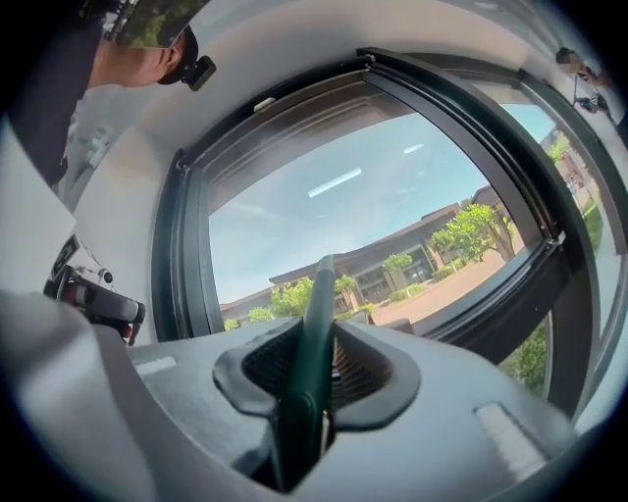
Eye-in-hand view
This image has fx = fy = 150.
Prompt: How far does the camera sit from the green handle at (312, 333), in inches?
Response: 3.8 inches

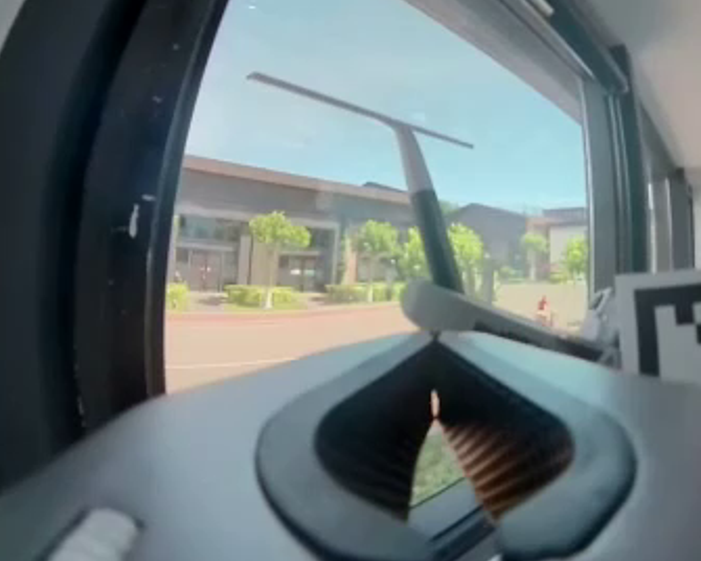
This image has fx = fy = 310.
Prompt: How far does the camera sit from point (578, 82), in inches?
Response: 20.4 inches

